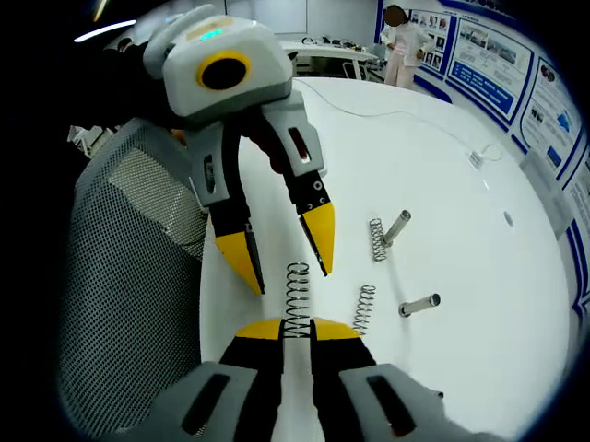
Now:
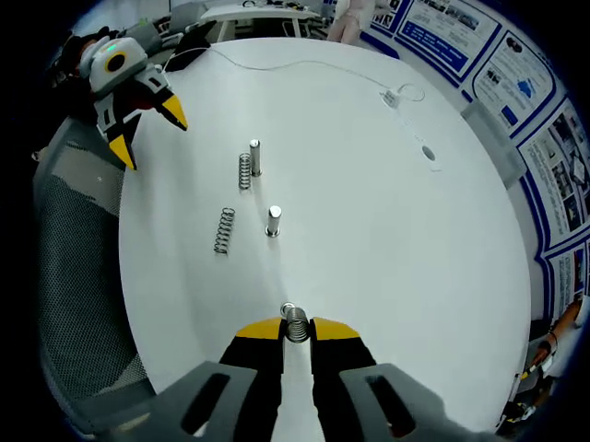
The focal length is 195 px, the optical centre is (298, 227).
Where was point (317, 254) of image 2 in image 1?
[439, 331]
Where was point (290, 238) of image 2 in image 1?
[420, 316]
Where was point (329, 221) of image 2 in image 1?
[449, 297]
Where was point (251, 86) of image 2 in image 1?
[355, 134]
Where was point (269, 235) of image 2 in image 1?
[403, 313]
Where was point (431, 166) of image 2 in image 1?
[510, 232]
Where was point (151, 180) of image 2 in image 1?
[255, 227]
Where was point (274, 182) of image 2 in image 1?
[404, 255]
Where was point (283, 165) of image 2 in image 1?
[410, 235]
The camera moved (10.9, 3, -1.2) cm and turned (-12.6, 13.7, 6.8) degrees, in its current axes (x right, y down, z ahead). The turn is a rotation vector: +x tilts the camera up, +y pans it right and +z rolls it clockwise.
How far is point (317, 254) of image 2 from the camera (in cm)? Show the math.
Match in image 1: (439, 331)
Lens distortion: too large to triangulate
Estimated depth ≈ 22.8 cm
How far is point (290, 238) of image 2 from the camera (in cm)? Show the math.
Match in image 1: (420, 316)
Lens distortion: too large to triangulate
Estimated depth ≈ 22.9 cm
